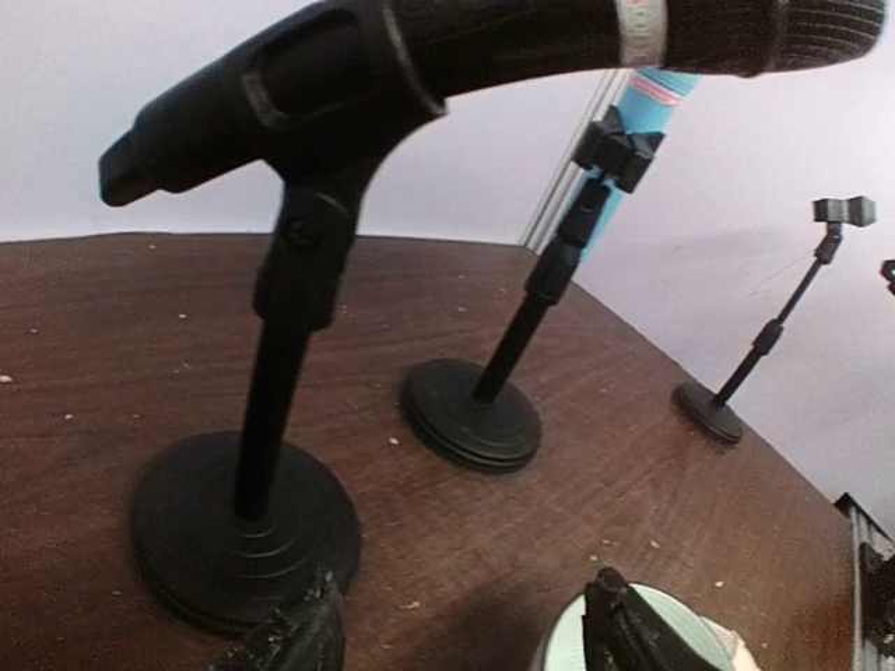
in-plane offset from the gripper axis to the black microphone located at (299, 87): Left by 3.7 centimeters, then up by 10.3 centimeters
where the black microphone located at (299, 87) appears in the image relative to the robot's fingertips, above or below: Above
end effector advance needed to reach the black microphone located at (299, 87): 4.3 centimeters
